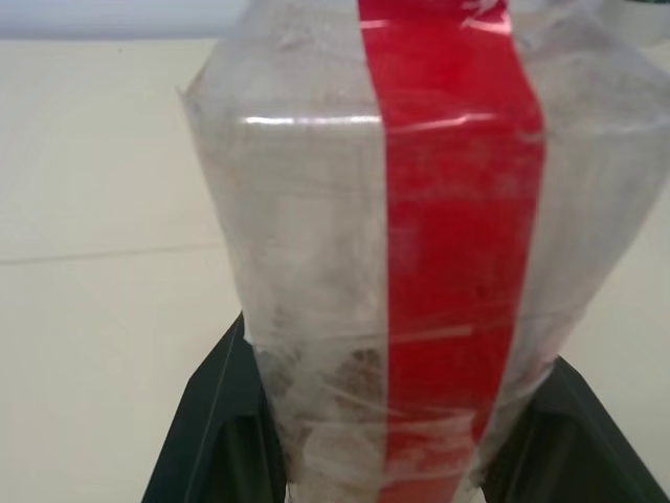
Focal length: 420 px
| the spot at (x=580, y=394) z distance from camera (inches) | 2.6 |
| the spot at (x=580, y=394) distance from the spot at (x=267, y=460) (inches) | 2.0 |
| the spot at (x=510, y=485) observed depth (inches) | 2.6 |
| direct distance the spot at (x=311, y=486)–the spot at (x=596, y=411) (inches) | 1.9 |
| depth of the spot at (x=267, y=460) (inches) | 2.5 |
